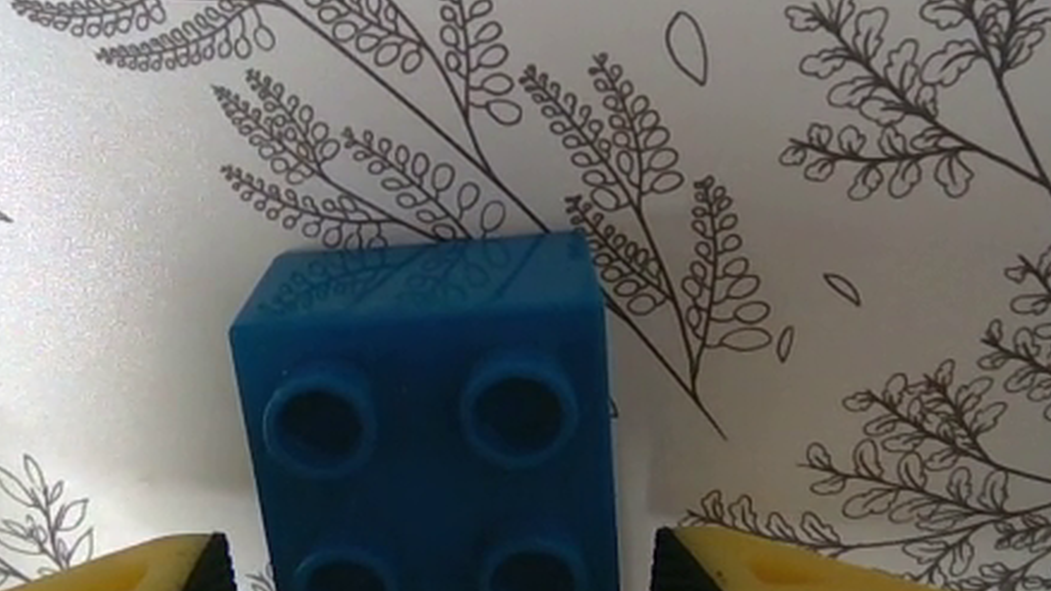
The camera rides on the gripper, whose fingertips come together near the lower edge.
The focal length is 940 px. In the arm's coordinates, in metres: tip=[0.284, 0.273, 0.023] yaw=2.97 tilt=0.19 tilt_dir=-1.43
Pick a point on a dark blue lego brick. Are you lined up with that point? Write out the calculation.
Dark blue lego brick: pixel (422, 386)
Spot straight below the gripper: (445, 575)
Gap right in the picture ~ -0.002 m
Gap up in the picture ~ 0.024 m
Picture right, in the arm's axes = (cos(yaw), sin(yaw)) = (cos(2.97), sin(2.97)) = (-0.985, 0.171)
Picture up, in the arm's axes = (-sin(yaw), cos(yaw)) = (-0.171, -0.985)
Move = gap right * picture right + gap up * picture up = -0.002 * (-0.985, 0.171) + 0.024 * (-0.171, -0.985) = (-0.002, -0.024) m
Goal = tip + move = (0.284, 0.273) + (-0.002, -0.024) = (0.282, 0.249) m
Distance to move = sqrt((-0.002)**2 + (-0.024)**2) = 0.024 m
Lined up (within 0.02 m)? 0.024 >= 0.02, so no
